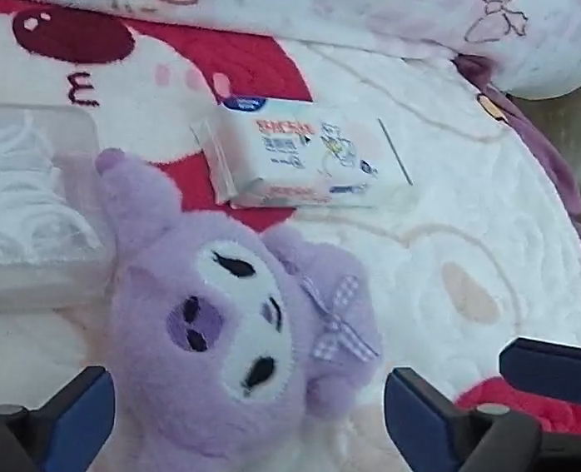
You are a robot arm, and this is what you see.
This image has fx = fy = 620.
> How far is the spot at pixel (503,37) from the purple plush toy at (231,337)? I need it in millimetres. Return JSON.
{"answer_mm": 312}
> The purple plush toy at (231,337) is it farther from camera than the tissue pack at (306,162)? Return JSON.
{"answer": false}
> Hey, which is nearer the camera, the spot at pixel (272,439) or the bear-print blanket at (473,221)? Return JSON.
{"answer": "spot at pixel (272,439)"}
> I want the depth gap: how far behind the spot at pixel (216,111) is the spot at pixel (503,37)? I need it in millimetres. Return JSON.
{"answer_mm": 135}
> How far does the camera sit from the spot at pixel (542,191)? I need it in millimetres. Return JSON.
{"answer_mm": 365}
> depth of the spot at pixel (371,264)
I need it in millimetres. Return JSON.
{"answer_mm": 264}
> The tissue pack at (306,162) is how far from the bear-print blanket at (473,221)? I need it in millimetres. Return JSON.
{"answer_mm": 115}
